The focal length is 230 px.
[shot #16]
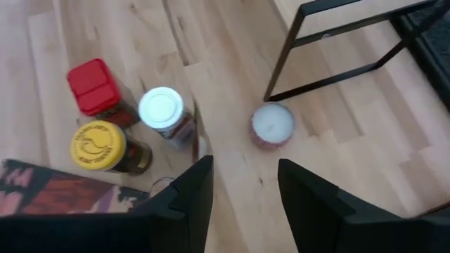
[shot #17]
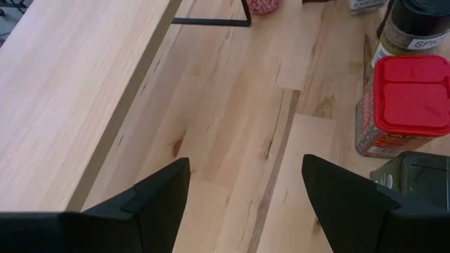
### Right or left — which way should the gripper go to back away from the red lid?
left

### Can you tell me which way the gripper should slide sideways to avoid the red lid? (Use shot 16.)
right

